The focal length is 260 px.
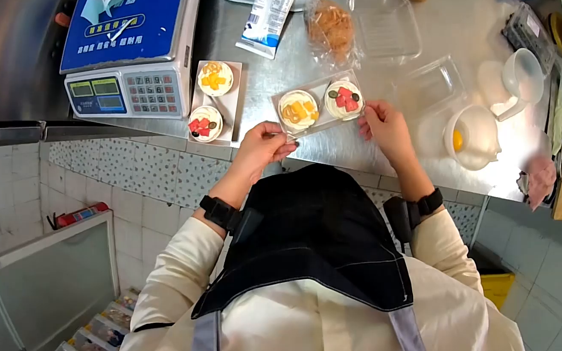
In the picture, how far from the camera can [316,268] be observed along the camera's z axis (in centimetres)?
21.1

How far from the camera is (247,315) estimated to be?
19.4cm

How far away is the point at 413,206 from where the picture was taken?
1.138ft

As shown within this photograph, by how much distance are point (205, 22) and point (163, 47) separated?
0.562ft

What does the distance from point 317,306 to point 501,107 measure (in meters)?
0.595

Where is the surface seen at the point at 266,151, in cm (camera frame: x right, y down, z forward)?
(-2.4, -3.8, 41.6)

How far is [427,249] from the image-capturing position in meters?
0.335

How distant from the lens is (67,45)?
37.8 centimetres

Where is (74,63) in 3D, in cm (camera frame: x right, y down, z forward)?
(-43.1, -22.5, 38.1)

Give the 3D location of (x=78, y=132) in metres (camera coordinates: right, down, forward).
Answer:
(-0.539, -0.106, 0.538)

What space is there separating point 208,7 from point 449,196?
1346mm

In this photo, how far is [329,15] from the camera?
0.386 metres

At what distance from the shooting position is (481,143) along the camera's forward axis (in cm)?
41.4

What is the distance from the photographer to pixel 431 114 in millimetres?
468

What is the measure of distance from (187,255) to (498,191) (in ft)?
2.197

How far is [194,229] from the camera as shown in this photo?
1.191 feet

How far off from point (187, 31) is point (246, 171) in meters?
0.271

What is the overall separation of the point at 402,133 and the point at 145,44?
451 mm
